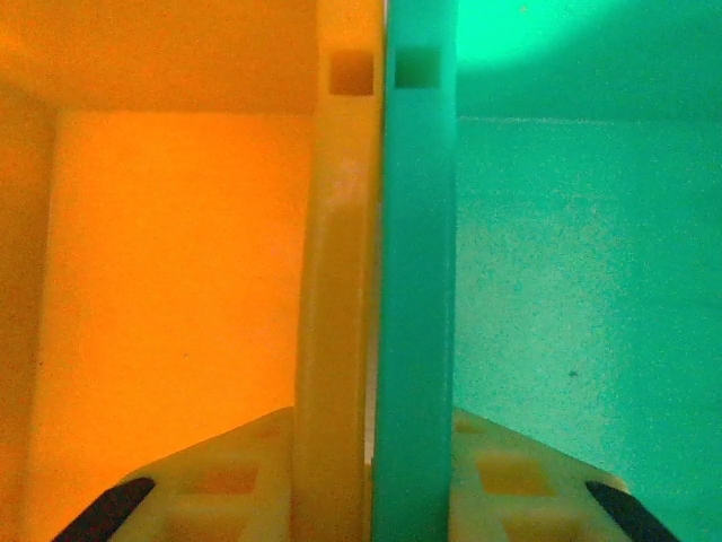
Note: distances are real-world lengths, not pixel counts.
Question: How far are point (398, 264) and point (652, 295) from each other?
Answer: 104 mm

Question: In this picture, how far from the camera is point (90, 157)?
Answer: 130 mm

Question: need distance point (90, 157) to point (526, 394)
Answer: 145 mm

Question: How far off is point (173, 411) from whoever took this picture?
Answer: 125 mm

